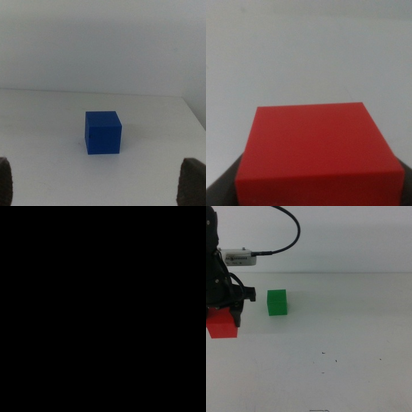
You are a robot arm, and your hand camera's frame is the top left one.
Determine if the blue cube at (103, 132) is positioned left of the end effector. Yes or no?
No.

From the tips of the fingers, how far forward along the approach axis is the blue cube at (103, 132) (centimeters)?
Looking down the gripper's axis, the fingertips are behind the blue cube at (103, 132) by 27.3cm.

